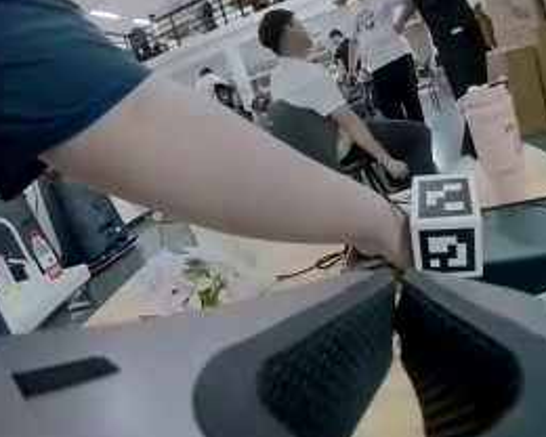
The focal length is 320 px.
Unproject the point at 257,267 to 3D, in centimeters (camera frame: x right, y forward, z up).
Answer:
(-3.4, 71.3, -10.3)

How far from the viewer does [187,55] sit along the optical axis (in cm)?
657.9

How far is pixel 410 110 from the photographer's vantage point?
7.517ft

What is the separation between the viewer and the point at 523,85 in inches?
64.56

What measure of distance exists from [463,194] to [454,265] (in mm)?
70

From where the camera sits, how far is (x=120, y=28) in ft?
23.59

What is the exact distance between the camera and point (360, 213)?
0.33 m

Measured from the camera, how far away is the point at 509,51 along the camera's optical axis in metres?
1.59

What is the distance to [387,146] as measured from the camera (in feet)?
4.96

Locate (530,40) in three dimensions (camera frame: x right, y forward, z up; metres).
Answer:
(1.800, 1.502, 1.209)

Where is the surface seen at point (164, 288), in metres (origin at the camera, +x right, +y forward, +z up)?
(-0.175, 0.555, -0.115)

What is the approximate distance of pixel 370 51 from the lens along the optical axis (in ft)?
6.97

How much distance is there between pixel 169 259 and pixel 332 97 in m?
1.10

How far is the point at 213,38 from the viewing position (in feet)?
20.41
